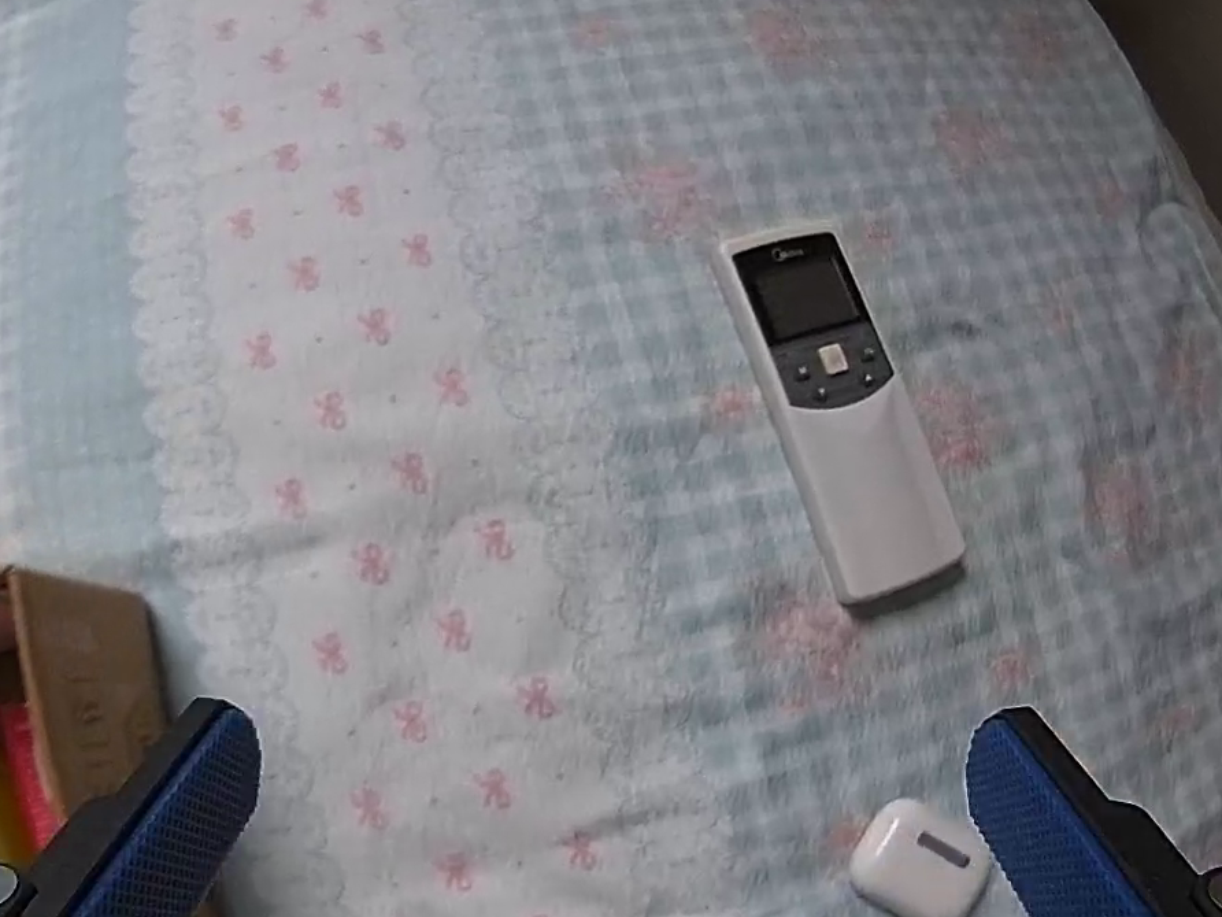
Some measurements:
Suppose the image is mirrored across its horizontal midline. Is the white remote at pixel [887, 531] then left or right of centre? right
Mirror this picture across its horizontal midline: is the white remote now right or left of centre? right
